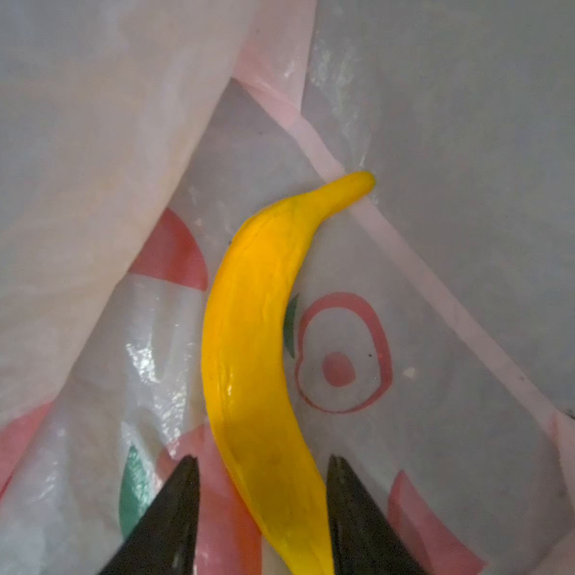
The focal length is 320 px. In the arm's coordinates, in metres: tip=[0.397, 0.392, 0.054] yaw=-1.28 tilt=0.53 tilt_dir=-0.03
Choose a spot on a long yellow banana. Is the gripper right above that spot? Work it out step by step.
Long yellow banana: at (273, 256)
Where the gripper would land: (249, 436)
Error right in the picture ~ 0.009 m
Error up in the picture ~ 0.062 m
Picture right, in the arm's axes = (cos(yaw), sin(yaw)) = (cos(-1.28), sin(-1.28)) = (0.287, -0.958)
Picture up, in the arm's axes = (-sin(yaw), cos(yaw)) = (0.958, 0.287)
Move = error right * picture right + error up * picture up = 0.009 * (0.287, -0.958) + 0.062 * (0.958, 0.287) = (0.062, 0.009) m
Target = tip + move = (0.397, 0.392) + (0.062, 0.009) = (0.459, 0.401) m
Distance to move = sqrt(0.062**2 + 0.009**2) = 0.063 m
Lined up (within 0.02 m)? 0.063 >= 0.02, so no
